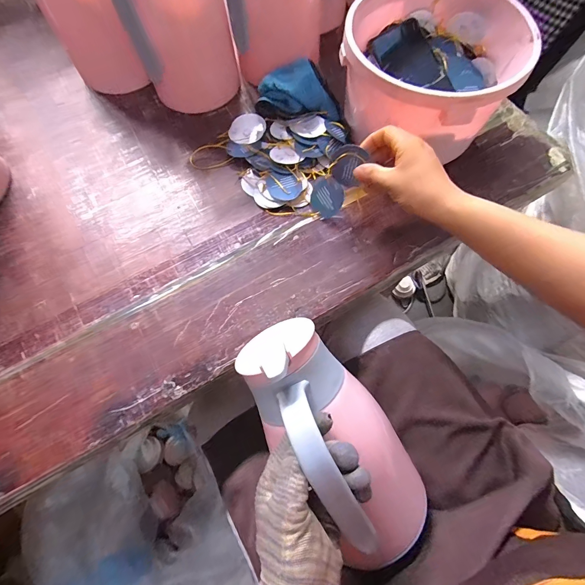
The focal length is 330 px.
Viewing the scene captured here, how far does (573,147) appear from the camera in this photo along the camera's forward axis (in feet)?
1.63

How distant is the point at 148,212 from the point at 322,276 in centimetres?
26.3

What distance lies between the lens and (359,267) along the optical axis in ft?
1.40

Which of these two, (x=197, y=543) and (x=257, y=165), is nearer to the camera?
(x=257, y=165)

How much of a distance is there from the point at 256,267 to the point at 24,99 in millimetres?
521

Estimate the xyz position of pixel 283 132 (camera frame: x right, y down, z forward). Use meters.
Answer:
(-0.014, -0.243, 0.496)

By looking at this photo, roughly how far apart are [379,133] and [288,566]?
411mm

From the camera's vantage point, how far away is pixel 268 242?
1.449 feet

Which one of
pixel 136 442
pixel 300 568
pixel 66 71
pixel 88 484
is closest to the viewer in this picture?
pixel 300 568

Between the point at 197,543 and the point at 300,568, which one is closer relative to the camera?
the point at 300,568

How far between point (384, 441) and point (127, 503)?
0.64m

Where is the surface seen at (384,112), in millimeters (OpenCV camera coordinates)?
(115, -227, 411)

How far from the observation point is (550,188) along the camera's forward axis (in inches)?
22.49

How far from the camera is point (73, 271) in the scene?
0.43 meters

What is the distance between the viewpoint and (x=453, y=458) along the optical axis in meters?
0.40

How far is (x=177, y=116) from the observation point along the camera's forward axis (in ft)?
1.72

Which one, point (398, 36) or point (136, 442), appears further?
point (136, 442)

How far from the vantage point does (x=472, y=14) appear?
427 mm

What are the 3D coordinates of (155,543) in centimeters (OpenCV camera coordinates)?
(-28.8, 52.7, 68.8)

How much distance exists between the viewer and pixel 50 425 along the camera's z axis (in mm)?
375

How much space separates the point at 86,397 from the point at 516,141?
680 mm

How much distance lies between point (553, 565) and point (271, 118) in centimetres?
58.3

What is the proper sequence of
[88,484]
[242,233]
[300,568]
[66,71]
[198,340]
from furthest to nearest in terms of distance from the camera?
1. [88,484]
2. [66,71]
3. [242,233]
4. [198,340]
5. [300,568]
